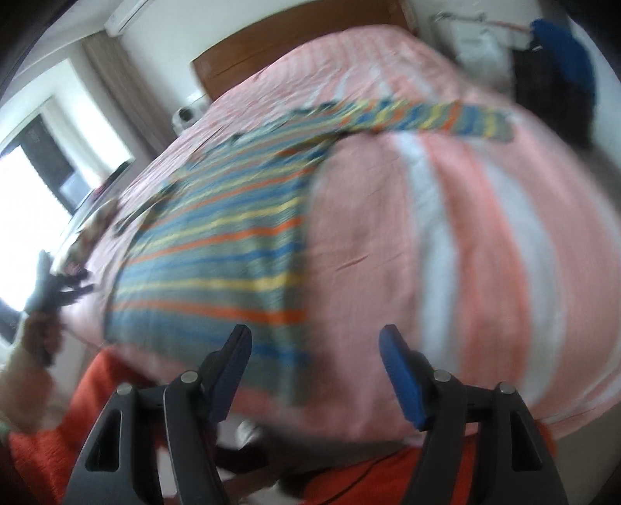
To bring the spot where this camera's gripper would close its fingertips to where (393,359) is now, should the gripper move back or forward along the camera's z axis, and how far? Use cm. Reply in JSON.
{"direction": "back", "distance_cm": 3.7}

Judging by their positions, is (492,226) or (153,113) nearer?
(492,226)

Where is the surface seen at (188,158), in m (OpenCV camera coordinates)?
(-0.379, -0.329, 0.597)

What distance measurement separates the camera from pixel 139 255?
1.074 ft

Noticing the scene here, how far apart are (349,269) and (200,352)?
0.490ft

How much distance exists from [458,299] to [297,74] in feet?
4.760

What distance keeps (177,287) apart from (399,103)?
0.426 meters

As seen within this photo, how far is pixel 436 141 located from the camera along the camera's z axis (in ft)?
0.729

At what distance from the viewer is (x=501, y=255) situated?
0.126 m

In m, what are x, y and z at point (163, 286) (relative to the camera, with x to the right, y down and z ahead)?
(-0.184, 0.024, 0.249)

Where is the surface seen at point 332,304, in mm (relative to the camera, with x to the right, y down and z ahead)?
(13, 26, 165)

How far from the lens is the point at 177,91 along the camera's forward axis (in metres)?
1.568

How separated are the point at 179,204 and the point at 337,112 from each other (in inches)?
13.02

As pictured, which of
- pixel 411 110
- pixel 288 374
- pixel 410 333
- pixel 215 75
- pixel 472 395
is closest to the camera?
pixel 472 395

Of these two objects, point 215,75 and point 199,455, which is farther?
point 215,75

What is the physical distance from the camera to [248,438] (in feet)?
1.645

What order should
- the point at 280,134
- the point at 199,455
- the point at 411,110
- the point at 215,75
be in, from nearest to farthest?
the point at 199,455 → the point at 411,110 → the point at 280,134 → the point at 215,75

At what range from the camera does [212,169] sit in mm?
416

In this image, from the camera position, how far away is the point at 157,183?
0.580 metres

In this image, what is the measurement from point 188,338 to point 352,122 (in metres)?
0.366

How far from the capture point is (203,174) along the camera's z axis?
418mm

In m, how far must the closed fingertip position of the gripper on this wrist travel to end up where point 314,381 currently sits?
0.047

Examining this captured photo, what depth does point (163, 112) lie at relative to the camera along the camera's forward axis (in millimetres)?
1700

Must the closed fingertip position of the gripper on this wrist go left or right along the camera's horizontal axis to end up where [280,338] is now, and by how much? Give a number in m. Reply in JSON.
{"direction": "left", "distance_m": 0.025}

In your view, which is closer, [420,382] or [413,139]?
[420,382]

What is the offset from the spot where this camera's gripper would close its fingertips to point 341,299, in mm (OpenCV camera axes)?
(19, -14, 34)
